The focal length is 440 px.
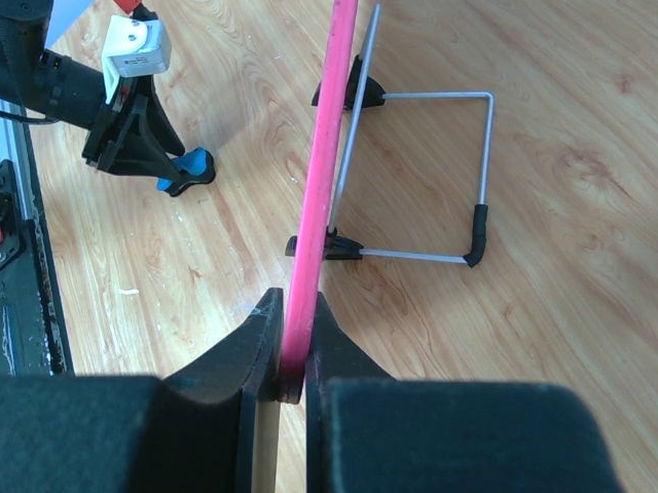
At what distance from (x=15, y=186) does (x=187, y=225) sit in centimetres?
39.5

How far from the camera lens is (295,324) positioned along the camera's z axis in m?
0.10

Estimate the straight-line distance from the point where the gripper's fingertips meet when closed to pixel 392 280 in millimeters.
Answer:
235

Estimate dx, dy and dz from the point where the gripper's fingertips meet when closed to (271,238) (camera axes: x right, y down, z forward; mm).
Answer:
(-47, -26, 293)

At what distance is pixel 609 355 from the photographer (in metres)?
0.30

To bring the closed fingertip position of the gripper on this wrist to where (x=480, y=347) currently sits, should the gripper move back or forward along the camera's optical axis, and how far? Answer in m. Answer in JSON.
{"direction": "forward", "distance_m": 0.182}

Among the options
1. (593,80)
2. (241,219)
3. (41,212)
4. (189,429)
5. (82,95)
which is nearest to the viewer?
(189,429)

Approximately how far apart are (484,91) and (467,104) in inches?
0.66

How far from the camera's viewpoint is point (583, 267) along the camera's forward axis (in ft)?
1.04

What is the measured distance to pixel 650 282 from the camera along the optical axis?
297 millimetres

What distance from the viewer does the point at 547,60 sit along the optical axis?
36.7 centimetres

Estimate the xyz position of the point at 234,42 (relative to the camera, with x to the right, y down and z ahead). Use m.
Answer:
(-0.119, -0.257, 0.549)

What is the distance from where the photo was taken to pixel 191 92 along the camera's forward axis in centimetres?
55.9

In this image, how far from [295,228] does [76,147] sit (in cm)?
42.6

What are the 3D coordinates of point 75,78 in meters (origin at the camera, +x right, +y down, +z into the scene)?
(-0.227, -0.151, 0.384)

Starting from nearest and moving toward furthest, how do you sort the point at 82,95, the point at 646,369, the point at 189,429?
the point at 189,429, the point at 646,369, the point at 82,95

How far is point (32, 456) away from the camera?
0.03 meters

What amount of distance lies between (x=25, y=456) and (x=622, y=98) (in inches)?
16.08

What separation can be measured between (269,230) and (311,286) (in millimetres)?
352

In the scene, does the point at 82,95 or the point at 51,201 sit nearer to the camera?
the point at 82,95

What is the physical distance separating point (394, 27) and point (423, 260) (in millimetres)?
246

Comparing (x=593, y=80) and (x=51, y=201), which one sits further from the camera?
(x=51, y=201)

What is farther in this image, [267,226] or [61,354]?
[61,354]

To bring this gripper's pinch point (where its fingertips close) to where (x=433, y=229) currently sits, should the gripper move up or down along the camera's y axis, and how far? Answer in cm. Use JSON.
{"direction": "up", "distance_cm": 3.3}

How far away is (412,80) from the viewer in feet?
1.37

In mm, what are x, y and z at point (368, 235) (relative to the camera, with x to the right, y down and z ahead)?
(35, -10, 396)

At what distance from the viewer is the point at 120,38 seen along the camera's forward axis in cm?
34.8
